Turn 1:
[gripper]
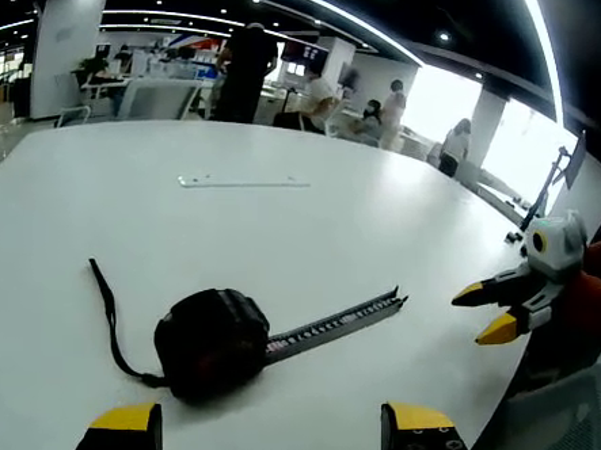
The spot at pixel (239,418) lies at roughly 188 mm from the camera.
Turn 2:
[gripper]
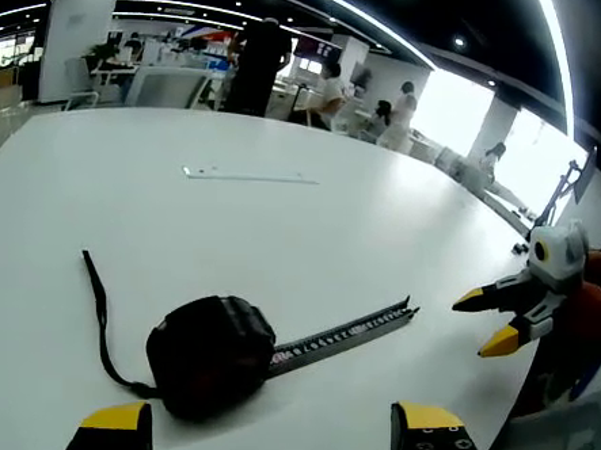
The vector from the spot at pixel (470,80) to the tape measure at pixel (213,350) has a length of 6108 mm.
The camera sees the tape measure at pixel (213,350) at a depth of 149 mm.
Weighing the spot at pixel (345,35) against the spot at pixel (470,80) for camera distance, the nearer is the spot at pixel (470,80).
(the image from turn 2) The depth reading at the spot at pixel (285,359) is 232 mm.
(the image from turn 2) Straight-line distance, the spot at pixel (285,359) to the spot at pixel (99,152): 558 mm.
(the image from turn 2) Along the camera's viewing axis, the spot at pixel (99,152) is 488 mm out.
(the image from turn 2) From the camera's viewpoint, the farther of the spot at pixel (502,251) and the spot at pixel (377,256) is the spot at pixel (502,251).
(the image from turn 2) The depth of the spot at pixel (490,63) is 3666 mm.
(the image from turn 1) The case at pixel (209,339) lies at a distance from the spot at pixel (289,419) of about 107 mm.
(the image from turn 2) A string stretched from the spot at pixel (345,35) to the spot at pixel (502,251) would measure 6158 mm.
